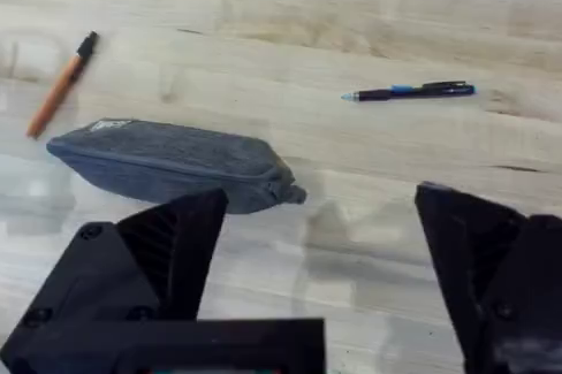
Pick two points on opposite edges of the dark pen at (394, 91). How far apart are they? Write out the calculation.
Real size ~ 14.1 cm
Edges: (344, 95), (473, 87)
Size in the image = sqrt((473 - 344)**2 + (95 - 87)**2) = 129 px
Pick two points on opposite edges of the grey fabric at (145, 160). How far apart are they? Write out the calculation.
Real size ~ 24.1 cm
Edges: (47, 147), (292, 181)
Size in the image = sqrt((292 - 47)**2 + (181 - 147)**2) = 247 px
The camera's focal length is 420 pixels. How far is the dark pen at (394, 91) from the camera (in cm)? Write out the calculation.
Depth = focal length * real size / size in the image = 420 * 14.1 / 129 = 45.9 cm
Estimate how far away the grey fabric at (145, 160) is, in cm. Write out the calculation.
Depth = focal length * real size / size in the image = 420 * 24.1 / 247 = 41.0 cm
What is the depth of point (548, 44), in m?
0.471
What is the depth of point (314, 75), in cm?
48.5
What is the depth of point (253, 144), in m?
0.451
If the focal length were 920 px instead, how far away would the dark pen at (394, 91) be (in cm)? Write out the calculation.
Depth = focal length * real size / size in the image = 920 * 14.1 / 129 = 100.6 cm
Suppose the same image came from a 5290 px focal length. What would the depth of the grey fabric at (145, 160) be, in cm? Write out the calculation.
Depth = focal length * real size / size in the image = 5290 * 24.1 / 247 = 516.1 cm
